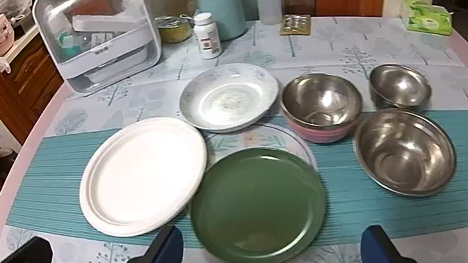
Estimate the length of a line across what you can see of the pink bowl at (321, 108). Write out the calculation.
Actual size ≈ 11.6 cm
Opposite edges: (281, 108), (362, 108)
Apparent size = 362 - 281 = 81 px
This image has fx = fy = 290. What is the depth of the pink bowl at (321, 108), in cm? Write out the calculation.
Distance = focal length · actual size / apparent size = 290 · 11.6 / 81 = 41.5 cm
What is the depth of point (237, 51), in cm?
63.1
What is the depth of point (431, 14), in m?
0.626
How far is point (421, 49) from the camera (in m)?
0.598
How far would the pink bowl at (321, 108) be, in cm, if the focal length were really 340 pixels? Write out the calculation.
Distance = focal length · actual size / apparent size = 340 · 11.6 / 81 = 48.7 cm
